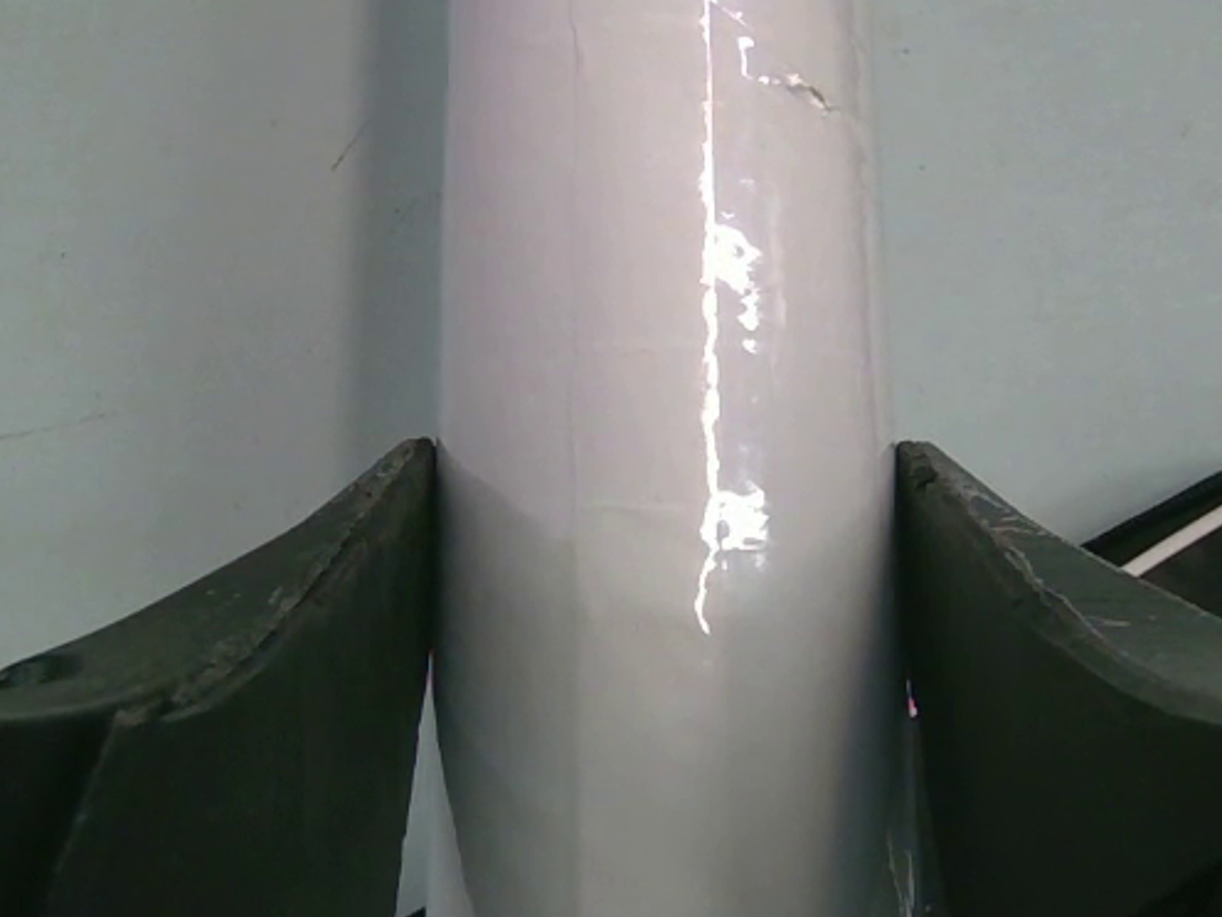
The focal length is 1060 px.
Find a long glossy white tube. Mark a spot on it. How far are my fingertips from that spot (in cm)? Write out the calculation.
Where the fingertips would meet: pixel (674, 465), depth ≈ 14.9 cm
Long glossy white tube: pixel (668, 661), depth ≈ 11.1 cm
Ahead = object depth − fingertip depth = 11.1 − 14.9 = -3.8 cm
Right of the fingertips ≈ 0.0 cm
Down from the fingertips ≈ 1.6 cm
Distance = √(ahead² + right² + down²) = √((-3.8)² + 0.0² + 1.6²) = 4.1 cm
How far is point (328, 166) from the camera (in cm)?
31.0
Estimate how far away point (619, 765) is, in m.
0.109
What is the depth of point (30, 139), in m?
0.336
